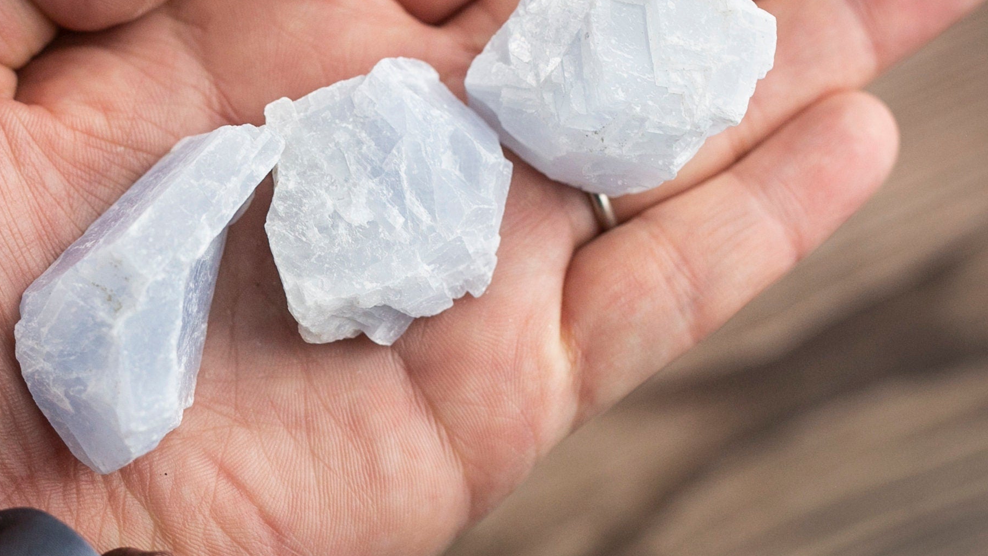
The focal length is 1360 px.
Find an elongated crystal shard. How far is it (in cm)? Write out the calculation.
Position in the image: (138, 300)
Opposite edges: (65, 441), (230, 127)
Size in the image = sqrt((230 - 65)^2 + (441 - 127)^2) = 355 px
True size: about 5.2 cm
Depth = focal length * true size / size in the image = 1360 * 5.2 / 355 = 19.9 cm
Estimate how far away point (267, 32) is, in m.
0.23
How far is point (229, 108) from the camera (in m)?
0.23
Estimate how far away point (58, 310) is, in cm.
19.9
